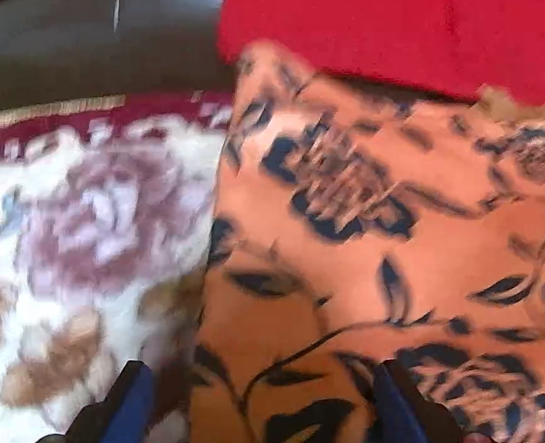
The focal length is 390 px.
(1) Depth reading at the point at 222,133 in millimeters? No need to be exact. Number only.
Solution: 276
(2) Does the point at 353,98 sit beyond the 340 millimetres mark from the camera?
Solution: no
(3) Give a pixel on a floral blanket, and its distance along the optical axis in millimeters.
Solution: 41,235, 221 millimetres
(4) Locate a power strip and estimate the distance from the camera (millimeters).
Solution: power strip not visible
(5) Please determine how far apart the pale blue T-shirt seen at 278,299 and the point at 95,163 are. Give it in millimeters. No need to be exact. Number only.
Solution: not in this picture
